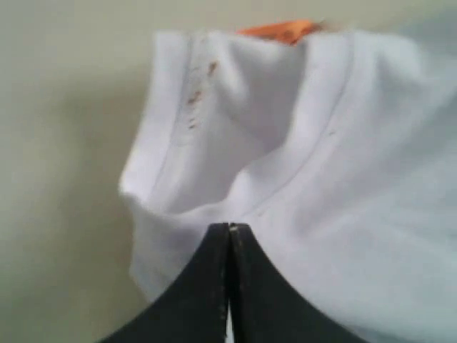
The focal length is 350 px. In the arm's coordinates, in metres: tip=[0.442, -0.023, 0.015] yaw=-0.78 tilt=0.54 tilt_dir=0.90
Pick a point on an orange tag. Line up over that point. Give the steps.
Orange tag: at (282, 30)
Going straight down, the gripper lands at: (236, 241)
Error right in the image ≈ 0.023 m
Error up in the image ≈ 0.107 m
Image right, in the arm's axes = (cos(yaw), sin(yaw)) = (cos(-0.78), sin(-0.78)) = (0.711, -0.703)
Image up, in the arm's axes = (-sin(yaw), cos(yaw)) = (0.703, 0.711)
Move = error right · image right + error up · image up = 0.023 · (0.711, -0.703) + 0.107 · (0.703, 0.711) = (0.092, 0.060) m
Goal = tip + move = (0.442, -0.023) + (0.092, 0.060) = (0.534, 0.037) m
Length of the move = √(0.092² + 0.060²) = 0.110 m
Lined up before moving (within 0.02 m)? 0.110 ≥ 0.02, so no
